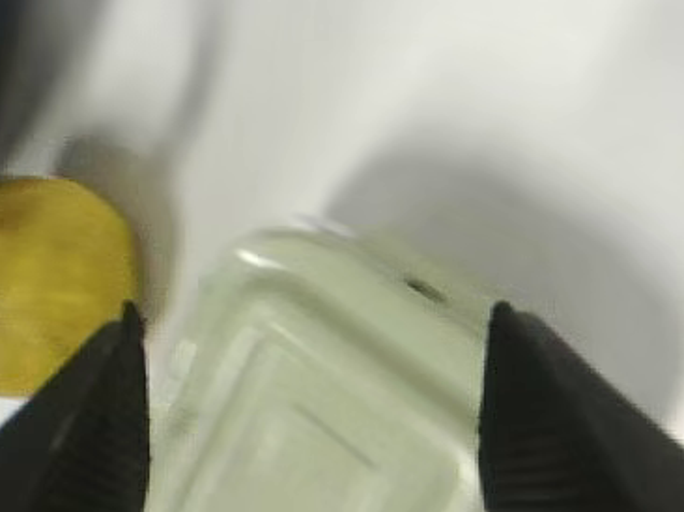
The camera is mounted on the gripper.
Q: From where this photo was taken, how far away is the spot at pixel (337, 458) in centimetres?
A: 21.6 cm
Q: How far off is the spot at pixel (154, 228) from whoever took this picture in centimetres?
A: 31.7 cm
Q: Less than 40 cm between the lens and the spot at pixel (176, 103)?
A: yep
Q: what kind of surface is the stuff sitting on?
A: It's a plain white surface with soft shadows on it.
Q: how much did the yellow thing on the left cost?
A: Can't tell its price from the photo.
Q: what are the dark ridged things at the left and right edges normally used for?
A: gripping and picking up objects
Q: What is the distance between the camera and the point located at (318, 484) in centimetres?
A: 22.0 cm
